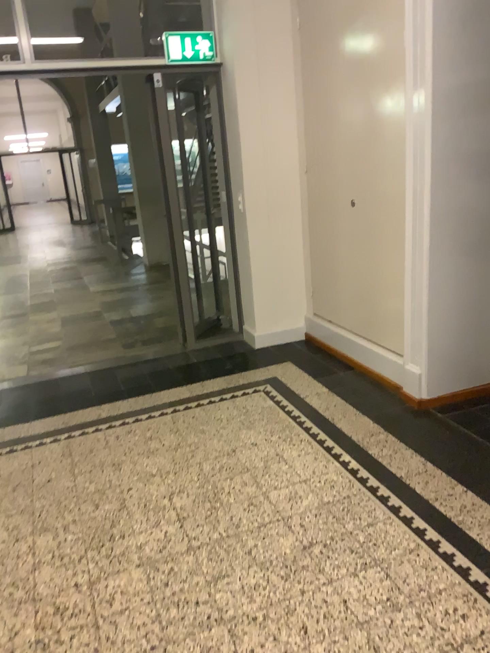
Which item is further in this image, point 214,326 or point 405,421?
point 214,326

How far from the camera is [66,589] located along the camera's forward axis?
2021 mm

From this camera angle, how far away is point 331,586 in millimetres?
1921

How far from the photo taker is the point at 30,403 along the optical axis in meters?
3.71

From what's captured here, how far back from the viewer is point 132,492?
2574 millimetres

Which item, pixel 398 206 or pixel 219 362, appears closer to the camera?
pixel 398 206

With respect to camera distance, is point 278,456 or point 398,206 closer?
point 278,456

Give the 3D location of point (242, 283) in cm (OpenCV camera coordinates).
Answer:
(-1, -29, 431)

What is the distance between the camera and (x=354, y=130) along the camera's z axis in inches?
132

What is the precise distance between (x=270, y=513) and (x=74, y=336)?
3147 mm

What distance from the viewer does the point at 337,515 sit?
230 centimetres

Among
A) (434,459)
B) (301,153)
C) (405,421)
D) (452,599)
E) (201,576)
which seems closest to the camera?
(452,599)

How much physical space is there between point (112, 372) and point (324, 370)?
62.8 inches

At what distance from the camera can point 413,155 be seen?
2.84 meters

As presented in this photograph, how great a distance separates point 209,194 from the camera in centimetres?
489

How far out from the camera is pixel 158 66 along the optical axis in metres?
3.96

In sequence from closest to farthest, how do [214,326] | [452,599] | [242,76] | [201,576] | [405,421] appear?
[452,599] → [201,576] → [405,421] → [242,76] → [214,326]

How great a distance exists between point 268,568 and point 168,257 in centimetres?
282

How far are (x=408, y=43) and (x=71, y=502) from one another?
2.75 m

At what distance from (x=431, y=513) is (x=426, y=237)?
4.65 ft

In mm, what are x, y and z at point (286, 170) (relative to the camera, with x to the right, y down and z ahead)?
(318, -1127, 4121)

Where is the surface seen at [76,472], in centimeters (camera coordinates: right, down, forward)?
(-86, 79, 280)

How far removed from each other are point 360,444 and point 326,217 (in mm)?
1767
